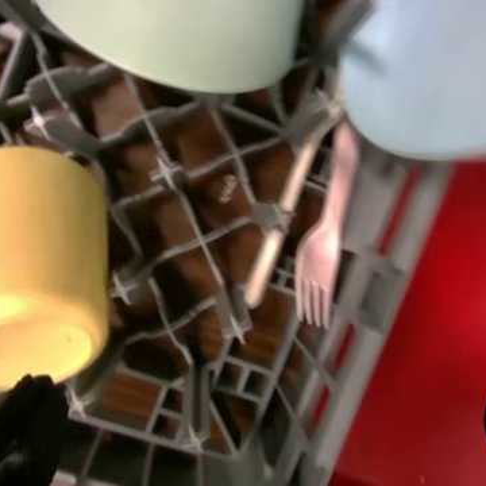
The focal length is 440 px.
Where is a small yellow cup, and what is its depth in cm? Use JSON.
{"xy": [19, 277], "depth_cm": 15.2}
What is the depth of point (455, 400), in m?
0.315
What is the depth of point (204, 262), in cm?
27.6
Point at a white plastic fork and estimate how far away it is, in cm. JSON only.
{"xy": [319, 257], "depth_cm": 24.1}
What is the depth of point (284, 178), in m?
0.277
